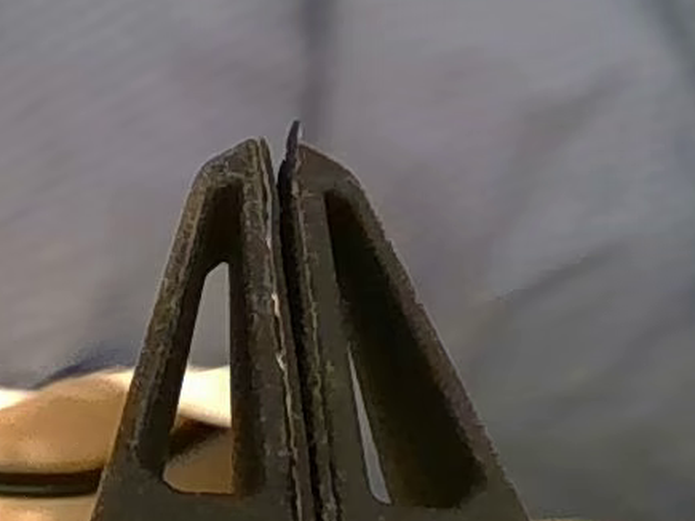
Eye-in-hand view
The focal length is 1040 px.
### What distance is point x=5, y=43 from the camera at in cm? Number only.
34.2

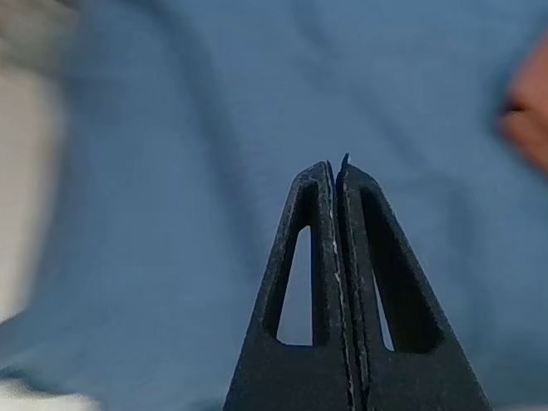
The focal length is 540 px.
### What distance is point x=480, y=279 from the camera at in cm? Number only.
43.5

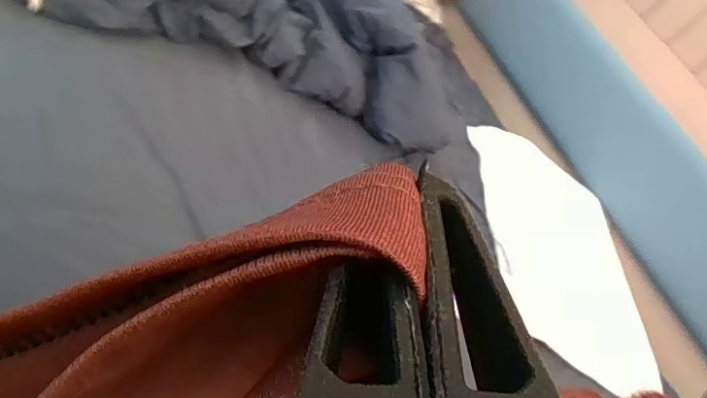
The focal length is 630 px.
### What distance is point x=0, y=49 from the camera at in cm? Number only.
79.9

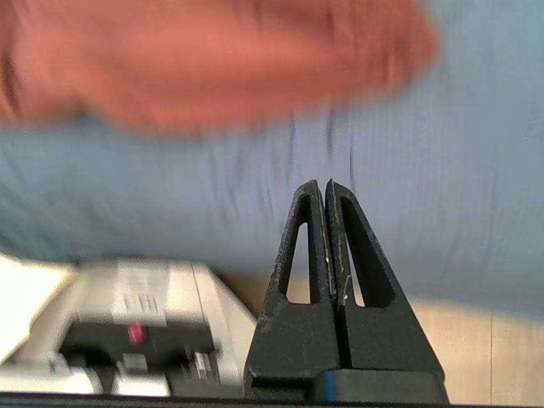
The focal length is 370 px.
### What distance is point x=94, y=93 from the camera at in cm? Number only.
35.1

